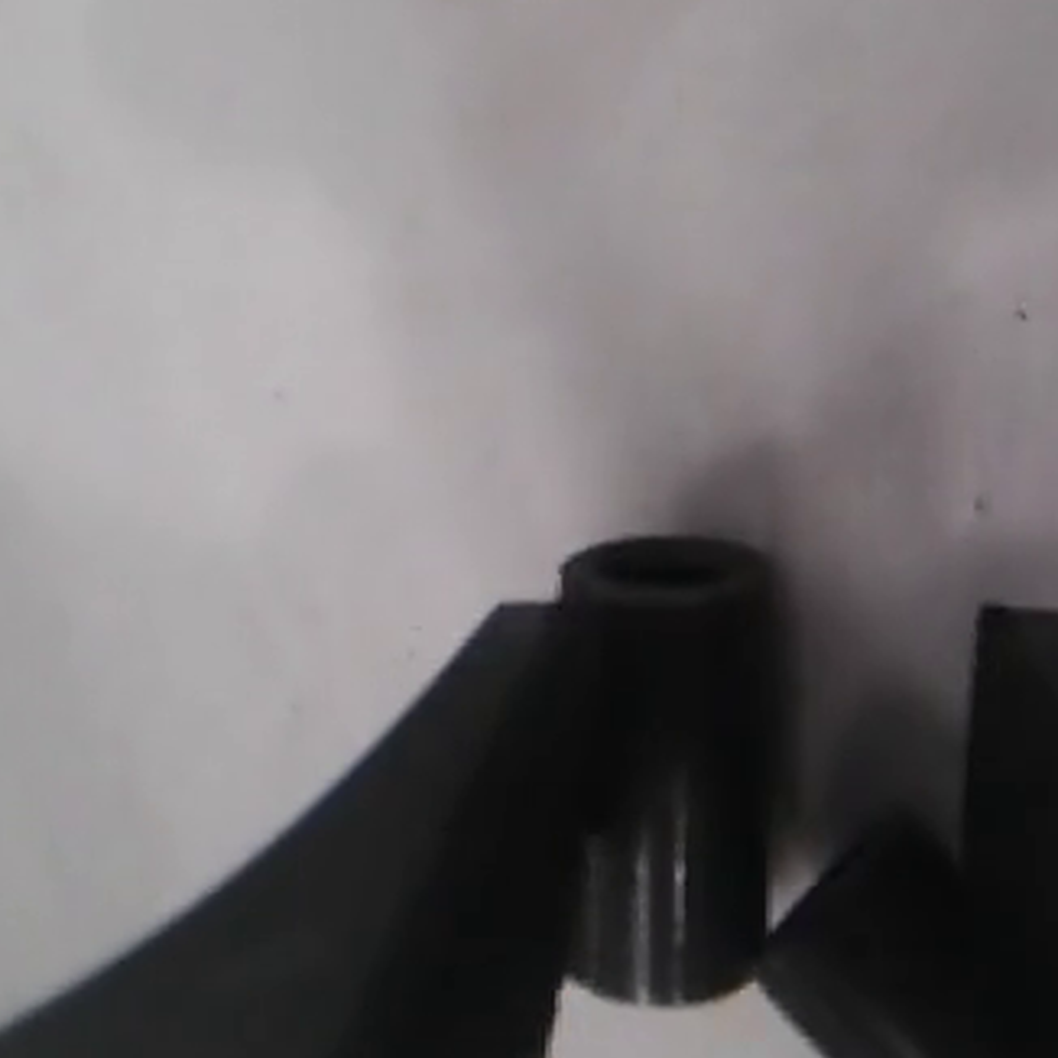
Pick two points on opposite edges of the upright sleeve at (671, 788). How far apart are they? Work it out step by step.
Actual size ≈ 3.4 cm
Opposite edges: (671, 540), (671, 1004)
Apparent size = 1004 − 540 = 464 px
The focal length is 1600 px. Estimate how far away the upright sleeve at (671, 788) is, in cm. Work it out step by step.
Depth = focal length × actual size ÷ apparent size = 1600 × 3.4 ÷ 464 = 11.7 cm
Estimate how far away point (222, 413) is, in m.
0.15
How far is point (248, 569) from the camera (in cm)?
15.0
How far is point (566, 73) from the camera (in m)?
0.13
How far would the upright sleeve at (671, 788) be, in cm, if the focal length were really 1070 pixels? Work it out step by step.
Depth = focal length × actual size ÷ apparent size = 1070 × 3.4 ÷ 464 = 7.8 cm
